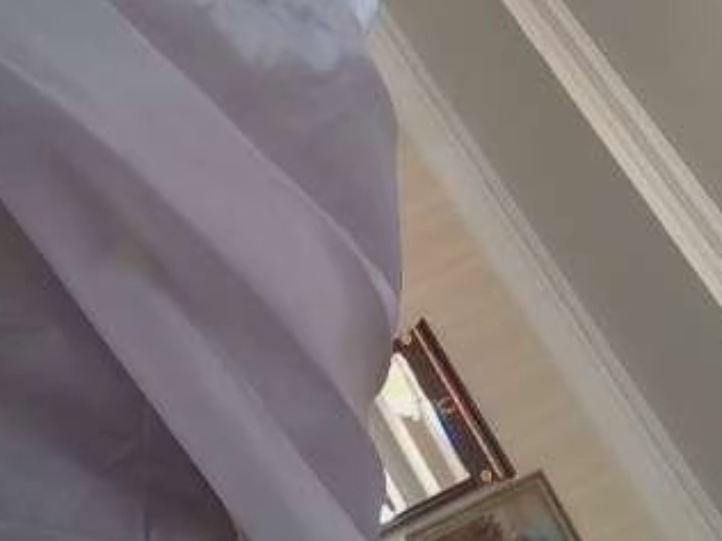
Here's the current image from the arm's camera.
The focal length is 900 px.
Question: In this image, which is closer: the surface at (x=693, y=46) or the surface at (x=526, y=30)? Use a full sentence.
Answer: Between the surface at (x=693, y=46) and the surface at (x=526, y=30), the one closer to the camera is the surface at (x=693, y=46).

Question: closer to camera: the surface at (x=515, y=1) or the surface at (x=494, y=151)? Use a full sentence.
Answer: Of the surface at (x=494, y=151) and the surface at (x=515, y=1), the one nearer the lens is the surface at (x=515, y=1).

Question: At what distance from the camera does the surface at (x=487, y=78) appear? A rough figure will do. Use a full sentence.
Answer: From where the picture was taken, the surface at (x=487, y=78) is about 378 centimetres away.

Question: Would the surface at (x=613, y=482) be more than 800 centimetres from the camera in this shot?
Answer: no

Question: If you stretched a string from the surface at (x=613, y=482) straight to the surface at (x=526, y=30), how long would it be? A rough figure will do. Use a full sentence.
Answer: Going straight from the surface at (x=613, y=482) to the surface at (x=526, y=30) covers 179 centimetres.

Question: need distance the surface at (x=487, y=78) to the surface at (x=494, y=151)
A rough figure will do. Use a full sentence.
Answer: The surface at (x=487, y=78) and the surface at (x=494, y=151) sit about 39 centimetres from each other.

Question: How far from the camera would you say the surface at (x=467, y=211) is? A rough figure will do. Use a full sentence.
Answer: In camera coordinates, the surface at (x=467, y=211) has a depth of 416 centimetres.

